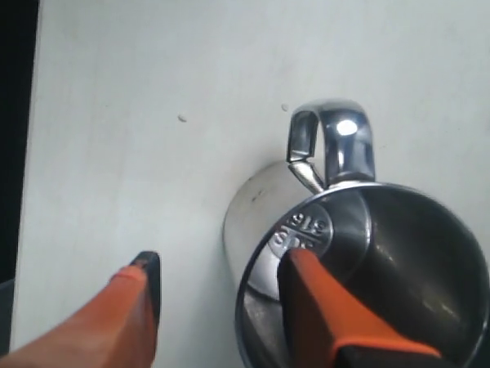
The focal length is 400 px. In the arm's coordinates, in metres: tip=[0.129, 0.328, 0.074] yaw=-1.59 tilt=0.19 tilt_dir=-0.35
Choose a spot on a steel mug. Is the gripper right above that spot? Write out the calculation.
Steel mug: pixel (358, 263)
Spot straight below the gripper: (213, 207)
Error right in the image ≈ 0.064 m
Error up in the image ≈ -0.019 m
Image right, in the arm's axes = (cos(yaw), sin(yaw)) = (cos(-1.59), sin(-1.59)) = (-0.019, -1.000)
Image up, in the arm's axes = (-sin(yaw), cos(yaw)) = (1.000, -0.019)
Move = error right × image right + error up × image up = 0.064 × (-0.019, -1.000) + (-0.019) × (1.000, -0.019) = (-0.020, -0.064) m
Target = tip + move = (0.129, 0.328) + (-0.020, -0.064) = (0.109, 0.264) m
Length of the move = √((-0.020)² + (-0.064)²) = 0.067 m
Lined up (within 0.02 m)? 0.067 ≥ 0.02, so no
